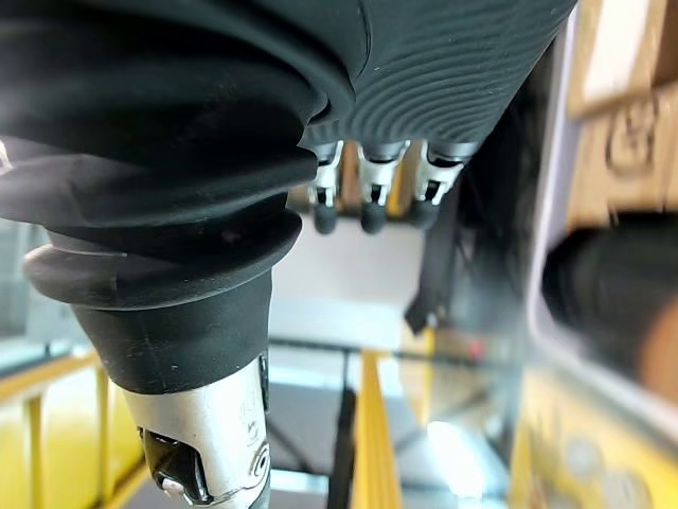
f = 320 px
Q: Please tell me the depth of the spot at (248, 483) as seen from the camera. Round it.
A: About 0.08 m.
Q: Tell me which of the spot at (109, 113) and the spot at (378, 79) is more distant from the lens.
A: The spot at (378, 79).
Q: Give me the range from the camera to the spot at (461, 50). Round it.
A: About 0.06 m.
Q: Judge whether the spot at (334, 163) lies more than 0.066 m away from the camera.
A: Yes.
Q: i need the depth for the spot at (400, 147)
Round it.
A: About 0.13 m.
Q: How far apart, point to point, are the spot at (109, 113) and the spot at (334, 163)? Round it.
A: About 0.10 m.
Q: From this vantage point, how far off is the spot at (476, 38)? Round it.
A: About 0.06 m.
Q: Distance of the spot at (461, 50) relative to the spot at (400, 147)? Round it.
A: About 0.07 m.
